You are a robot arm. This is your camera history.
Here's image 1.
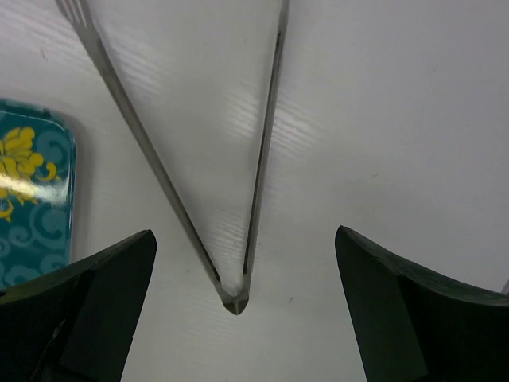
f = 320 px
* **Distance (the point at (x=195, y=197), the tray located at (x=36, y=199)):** 11.0 cm
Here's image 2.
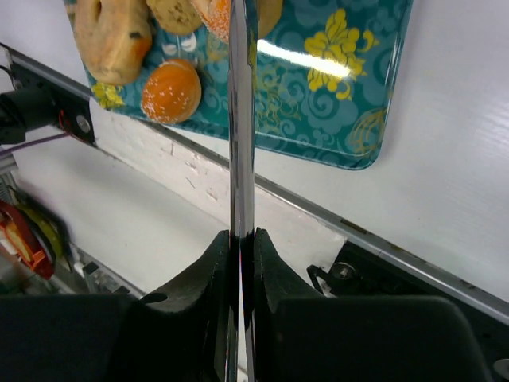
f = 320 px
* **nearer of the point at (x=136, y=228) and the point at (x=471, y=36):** the point at (x=471, y=36)
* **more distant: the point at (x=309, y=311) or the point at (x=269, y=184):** the point at (x=269, y=184)
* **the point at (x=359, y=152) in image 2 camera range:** 27.1 cm
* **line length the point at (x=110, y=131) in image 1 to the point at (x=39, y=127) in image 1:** 4.5 cm
